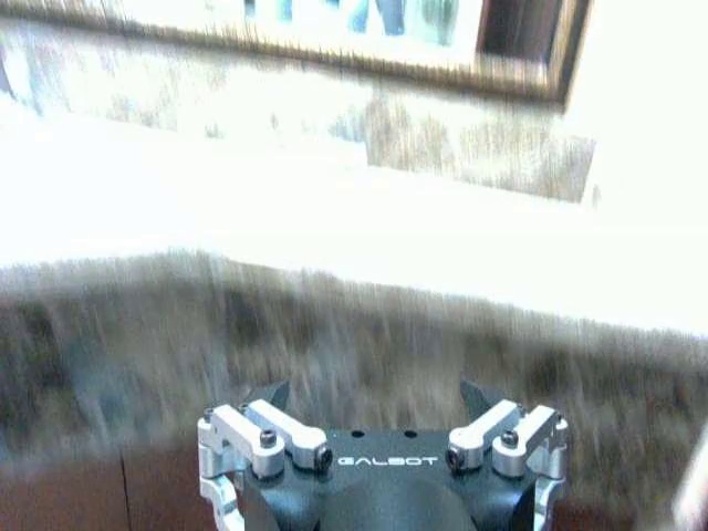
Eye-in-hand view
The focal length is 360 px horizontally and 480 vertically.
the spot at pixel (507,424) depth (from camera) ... 0.136 meters
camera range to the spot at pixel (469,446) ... 0.119 meters
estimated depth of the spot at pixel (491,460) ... 0.124 meters
